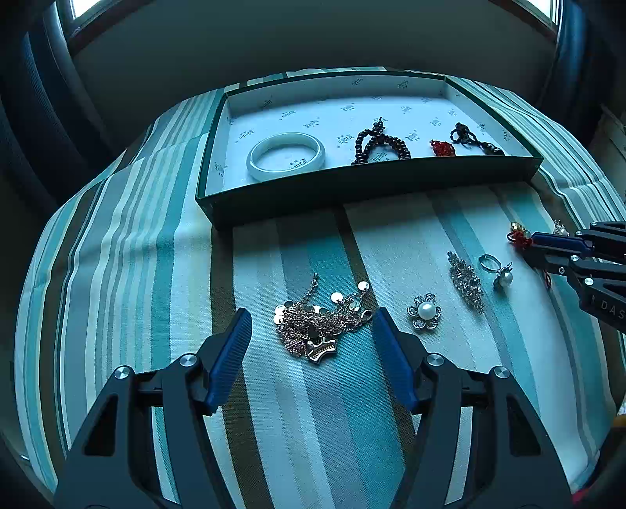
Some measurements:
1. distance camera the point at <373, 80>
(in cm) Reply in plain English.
About 26.4 centimeters.
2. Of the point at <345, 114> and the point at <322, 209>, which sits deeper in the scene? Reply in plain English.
the point at <345, 114>
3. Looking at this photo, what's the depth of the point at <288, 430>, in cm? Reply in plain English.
10.0 centimeters.
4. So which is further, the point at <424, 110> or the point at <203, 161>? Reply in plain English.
the point at <424, 110>
